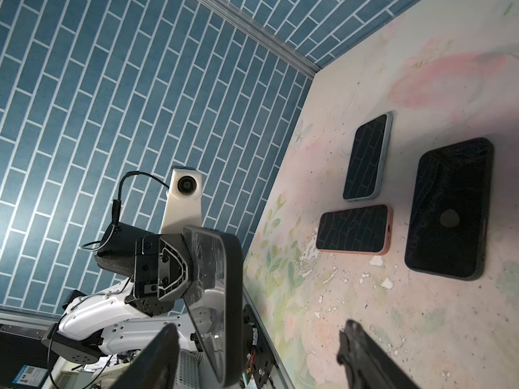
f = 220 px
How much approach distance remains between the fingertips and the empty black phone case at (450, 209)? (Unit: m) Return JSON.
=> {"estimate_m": 0.166}
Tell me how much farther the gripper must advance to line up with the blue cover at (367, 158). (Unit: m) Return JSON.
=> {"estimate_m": 0.328}
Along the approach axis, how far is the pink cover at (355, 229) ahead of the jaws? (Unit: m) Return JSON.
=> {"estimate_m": 0.251}
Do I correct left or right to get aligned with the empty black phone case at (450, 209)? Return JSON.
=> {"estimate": "right"}
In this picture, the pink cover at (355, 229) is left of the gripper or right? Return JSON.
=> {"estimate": "right"}
